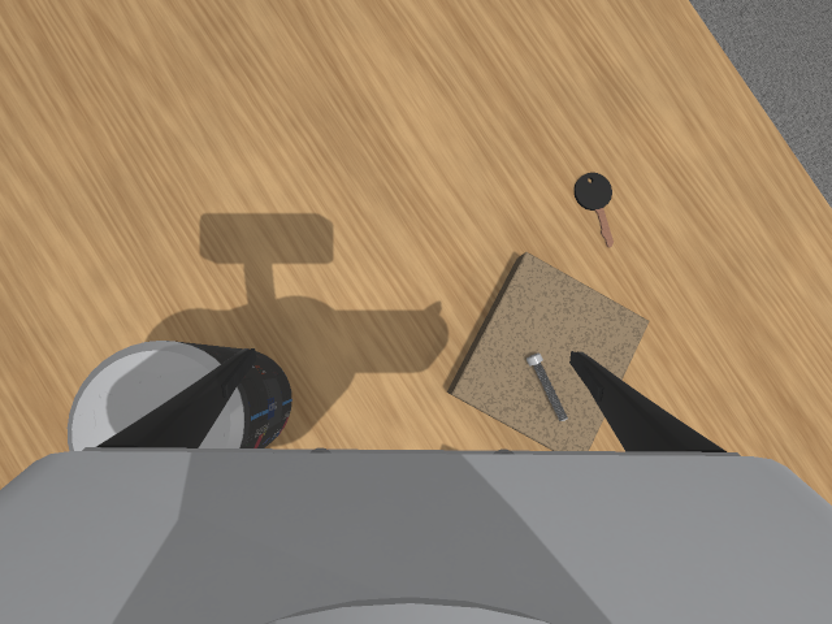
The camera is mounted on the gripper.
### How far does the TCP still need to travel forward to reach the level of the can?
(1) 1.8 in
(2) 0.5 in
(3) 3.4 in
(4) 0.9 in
(4)

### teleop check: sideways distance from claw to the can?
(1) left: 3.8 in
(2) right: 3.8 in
(1)

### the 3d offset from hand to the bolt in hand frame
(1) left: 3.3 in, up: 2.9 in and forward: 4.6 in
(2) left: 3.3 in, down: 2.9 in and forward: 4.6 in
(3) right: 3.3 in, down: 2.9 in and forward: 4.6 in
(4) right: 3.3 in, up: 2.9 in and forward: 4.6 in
(3)

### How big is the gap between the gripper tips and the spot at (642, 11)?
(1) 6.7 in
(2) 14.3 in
(2)

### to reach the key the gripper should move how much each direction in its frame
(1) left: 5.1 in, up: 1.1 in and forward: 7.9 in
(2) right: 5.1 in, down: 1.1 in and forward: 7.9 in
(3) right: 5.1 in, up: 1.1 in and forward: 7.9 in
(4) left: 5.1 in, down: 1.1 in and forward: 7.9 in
(3)

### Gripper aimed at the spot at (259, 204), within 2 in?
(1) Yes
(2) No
(2)

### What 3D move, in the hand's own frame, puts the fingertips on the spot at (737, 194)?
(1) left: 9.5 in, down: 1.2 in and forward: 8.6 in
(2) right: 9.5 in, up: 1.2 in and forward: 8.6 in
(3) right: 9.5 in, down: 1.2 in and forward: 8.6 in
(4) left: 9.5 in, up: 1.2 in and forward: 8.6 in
(2)

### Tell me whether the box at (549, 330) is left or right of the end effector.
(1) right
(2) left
(1)

